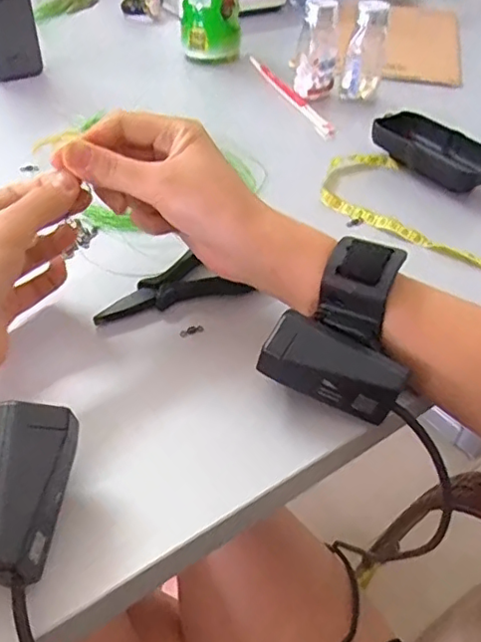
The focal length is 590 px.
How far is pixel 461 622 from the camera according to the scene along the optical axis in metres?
0.66

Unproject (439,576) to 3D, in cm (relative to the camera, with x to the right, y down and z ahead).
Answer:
(31.4, 40.3, 91.0)

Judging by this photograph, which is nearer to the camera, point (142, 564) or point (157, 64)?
point (142, 564)

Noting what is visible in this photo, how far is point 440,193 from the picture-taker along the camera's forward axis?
48.4 cm

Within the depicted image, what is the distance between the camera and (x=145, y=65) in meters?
0.67

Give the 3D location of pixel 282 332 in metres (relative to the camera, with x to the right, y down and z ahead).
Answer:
(0.021, 0.006, 0.296)

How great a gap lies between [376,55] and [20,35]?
346mm

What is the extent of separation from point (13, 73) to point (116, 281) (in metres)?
0.35

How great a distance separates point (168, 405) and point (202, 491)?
5.5cm

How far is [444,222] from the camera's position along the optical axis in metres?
0.50

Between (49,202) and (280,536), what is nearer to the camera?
(49,202)

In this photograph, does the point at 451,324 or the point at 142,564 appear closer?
the point at 142,564

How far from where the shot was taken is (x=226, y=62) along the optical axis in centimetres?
66.6

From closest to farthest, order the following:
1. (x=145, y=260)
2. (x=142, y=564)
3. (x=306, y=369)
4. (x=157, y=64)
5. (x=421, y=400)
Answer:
(x=142, y=564), (x=306, y=369), (x=421, y=400), (x=145, y=260), (x=157, y=64)

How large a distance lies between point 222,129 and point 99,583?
0.48m

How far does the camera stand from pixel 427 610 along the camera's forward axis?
0.92m

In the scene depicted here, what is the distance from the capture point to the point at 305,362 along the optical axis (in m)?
0.29

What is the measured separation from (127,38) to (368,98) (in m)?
0.31

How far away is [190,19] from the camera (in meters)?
0.65

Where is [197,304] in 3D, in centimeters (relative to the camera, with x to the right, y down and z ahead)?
(-2.6, -1.0, 36.1)

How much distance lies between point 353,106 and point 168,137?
311mm

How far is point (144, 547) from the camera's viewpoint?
27.0cm

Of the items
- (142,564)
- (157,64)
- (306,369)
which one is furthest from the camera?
(157,64)
